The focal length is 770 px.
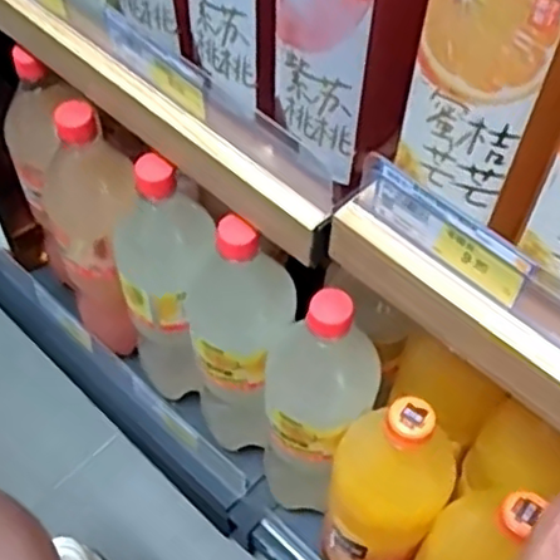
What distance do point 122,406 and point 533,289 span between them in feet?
1.54

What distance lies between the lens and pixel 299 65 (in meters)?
0.44

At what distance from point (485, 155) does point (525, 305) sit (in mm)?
84

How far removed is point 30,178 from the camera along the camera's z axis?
28.80 inches

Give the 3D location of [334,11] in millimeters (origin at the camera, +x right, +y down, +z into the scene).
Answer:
(25, -126, 395)

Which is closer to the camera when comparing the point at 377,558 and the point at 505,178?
the point at 505,178

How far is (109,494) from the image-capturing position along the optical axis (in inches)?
32.49

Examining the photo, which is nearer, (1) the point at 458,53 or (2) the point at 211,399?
(1) the point at 458,53

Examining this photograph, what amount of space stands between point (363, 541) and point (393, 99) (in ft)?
1.09

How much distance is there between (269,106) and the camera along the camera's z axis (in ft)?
1.62

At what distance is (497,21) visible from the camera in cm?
33.7

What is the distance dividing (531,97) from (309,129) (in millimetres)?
147

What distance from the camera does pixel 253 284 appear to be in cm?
60.1

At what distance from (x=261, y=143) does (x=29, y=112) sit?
28.3cm

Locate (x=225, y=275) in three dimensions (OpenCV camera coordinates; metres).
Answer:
(-0.044, -0.002, 0.616)

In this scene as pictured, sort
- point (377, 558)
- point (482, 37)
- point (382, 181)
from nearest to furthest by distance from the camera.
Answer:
point (482, 37), point (382, 181), point (377, 558)

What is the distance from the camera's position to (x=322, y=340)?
0.54m

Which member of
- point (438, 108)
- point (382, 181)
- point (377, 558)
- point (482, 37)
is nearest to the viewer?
point (482, 37)

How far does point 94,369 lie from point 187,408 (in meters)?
0.10

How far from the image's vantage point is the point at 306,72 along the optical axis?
1.441 ft

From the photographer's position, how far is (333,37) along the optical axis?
16.01 inches

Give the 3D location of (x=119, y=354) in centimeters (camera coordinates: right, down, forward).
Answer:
(-16.9, 8.0, 80.6)

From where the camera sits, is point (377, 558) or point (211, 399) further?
point (211, 399)
